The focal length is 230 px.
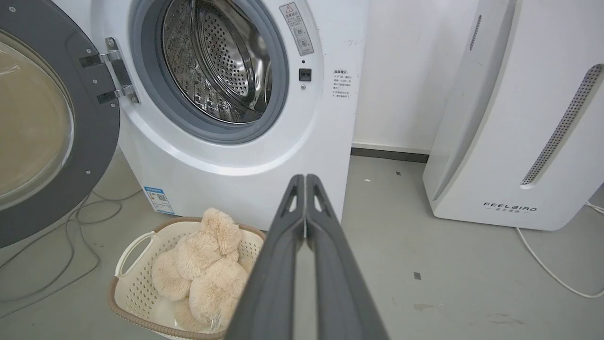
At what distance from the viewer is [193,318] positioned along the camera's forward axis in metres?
0.490

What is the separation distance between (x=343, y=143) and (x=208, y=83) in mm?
587

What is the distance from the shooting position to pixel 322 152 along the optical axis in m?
0.490

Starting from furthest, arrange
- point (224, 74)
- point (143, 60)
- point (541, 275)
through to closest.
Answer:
point (224, 74) > point (541, 275) > point (143, 60)

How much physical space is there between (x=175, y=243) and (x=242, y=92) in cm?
56.7

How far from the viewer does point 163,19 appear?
1.573 ft

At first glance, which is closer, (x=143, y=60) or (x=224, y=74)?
(x=143, y=60)

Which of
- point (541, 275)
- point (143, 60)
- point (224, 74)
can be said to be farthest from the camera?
point (224, 74)

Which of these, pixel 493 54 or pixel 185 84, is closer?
pixel 493 54

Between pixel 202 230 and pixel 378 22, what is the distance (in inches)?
32.24

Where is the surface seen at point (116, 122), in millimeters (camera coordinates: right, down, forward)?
(-416, -108, 508)

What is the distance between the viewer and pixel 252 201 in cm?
63.0

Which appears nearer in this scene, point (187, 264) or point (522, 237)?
point (187, 264)

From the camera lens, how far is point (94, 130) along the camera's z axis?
46.9 centimetres

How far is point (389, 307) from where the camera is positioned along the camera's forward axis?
553 millimetres

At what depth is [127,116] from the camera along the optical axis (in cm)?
55.1

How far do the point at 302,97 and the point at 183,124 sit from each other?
307 mm

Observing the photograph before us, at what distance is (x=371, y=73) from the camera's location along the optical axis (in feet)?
2.779

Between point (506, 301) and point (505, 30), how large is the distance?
618 mm

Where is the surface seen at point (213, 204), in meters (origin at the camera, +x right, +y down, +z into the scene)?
(-0.257, 0.098, 0.671)

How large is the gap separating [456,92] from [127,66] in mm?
833

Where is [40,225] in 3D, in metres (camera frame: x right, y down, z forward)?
(-0.513, 0.110, 0.430)

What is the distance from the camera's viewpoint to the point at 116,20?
437 mm
